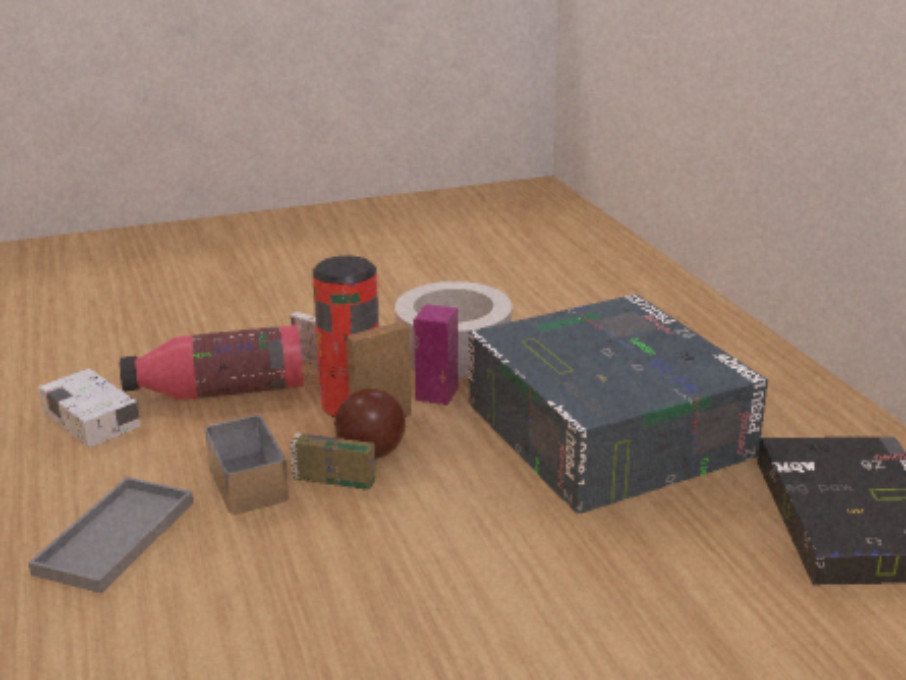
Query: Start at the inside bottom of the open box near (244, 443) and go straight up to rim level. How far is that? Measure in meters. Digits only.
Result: 0.034
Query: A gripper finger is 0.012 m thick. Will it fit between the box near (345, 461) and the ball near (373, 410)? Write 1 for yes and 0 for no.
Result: 0
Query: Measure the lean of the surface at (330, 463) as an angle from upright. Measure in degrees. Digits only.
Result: 0
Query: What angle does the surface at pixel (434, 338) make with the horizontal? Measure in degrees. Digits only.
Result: 90
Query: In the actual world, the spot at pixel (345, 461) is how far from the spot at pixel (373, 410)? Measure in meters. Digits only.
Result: 0.045
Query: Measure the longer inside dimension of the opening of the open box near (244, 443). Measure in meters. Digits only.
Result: 0.070
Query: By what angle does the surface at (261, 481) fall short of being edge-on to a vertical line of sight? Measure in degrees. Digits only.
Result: 0
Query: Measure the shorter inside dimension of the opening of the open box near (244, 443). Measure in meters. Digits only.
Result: 0.041
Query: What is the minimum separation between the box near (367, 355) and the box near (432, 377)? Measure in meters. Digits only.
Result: 0.018
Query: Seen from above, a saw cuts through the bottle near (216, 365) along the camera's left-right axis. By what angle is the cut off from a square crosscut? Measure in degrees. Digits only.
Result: 78
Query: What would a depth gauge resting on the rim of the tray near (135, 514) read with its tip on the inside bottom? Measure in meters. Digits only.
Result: 0.008
